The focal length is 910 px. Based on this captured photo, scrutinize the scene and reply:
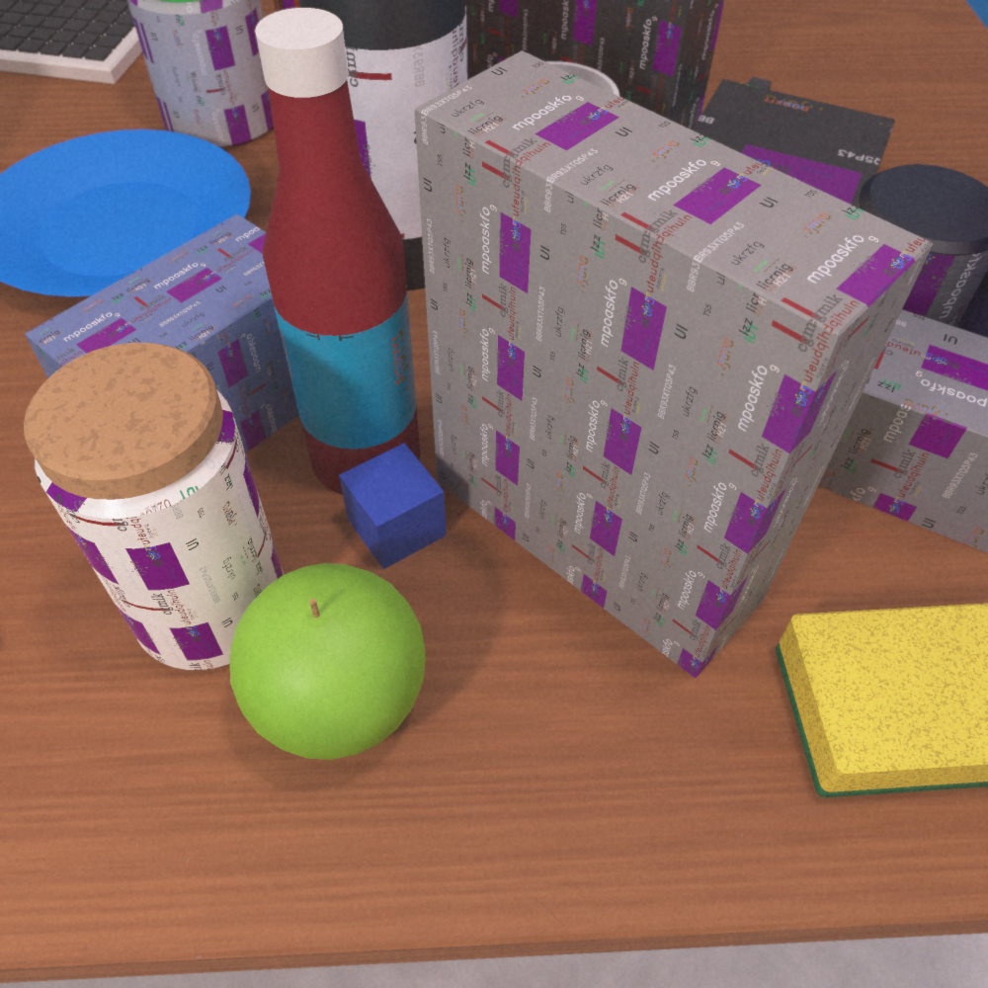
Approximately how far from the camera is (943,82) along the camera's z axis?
74.9 centimetres

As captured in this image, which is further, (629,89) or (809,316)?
(629,89)

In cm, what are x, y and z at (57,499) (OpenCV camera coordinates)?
(-15.5, 0.2, 32.6)

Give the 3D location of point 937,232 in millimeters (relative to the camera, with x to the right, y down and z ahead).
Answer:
(217, -128, 449)

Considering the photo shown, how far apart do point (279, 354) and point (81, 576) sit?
14.8 cm

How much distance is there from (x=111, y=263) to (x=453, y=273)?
1.084 feet

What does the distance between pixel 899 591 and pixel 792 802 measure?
12.8 centimetres

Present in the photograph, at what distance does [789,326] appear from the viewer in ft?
0.862

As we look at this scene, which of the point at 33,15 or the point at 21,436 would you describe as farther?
the point at 33,15

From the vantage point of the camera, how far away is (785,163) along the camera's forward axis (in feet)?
2.020

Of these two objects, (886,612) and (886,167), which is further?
(886,167)

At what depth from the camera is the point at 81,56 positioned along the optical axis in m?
0.728

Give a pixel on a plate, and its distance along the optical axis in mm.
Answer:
(111, 206), 628 mm

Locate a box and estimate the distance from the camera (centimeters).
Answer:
(640, 343), 31.1 centimeters

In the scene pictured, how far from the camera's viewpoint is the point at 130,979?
118.8 centimetres

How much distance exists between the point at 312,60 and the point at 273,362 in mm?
189

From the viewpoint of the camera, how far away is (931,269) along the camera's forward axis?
45.3 cm

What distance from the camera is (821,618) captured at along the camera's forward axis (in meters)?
0.406

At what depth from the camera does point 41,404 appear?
0.327 metres
